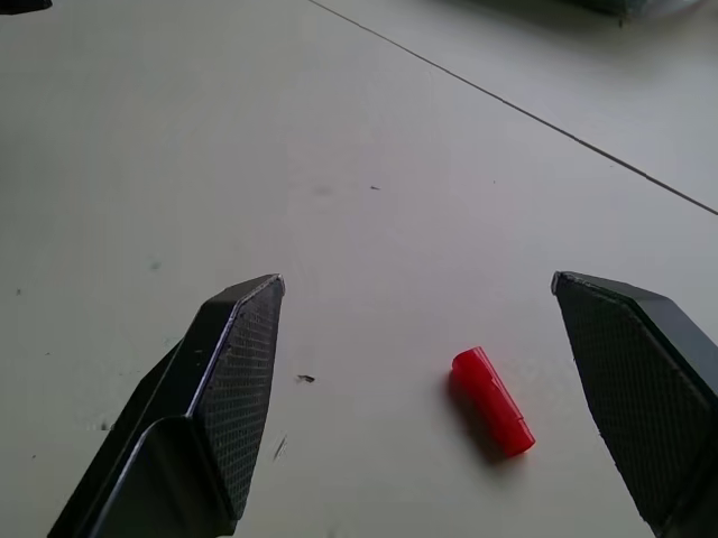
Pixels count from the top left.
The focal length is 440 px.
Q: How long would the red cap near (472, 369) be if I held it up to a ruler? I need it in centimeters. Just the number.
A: 3.1
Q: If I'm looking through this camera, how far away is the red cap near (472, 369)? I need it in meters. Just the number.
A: 0.131
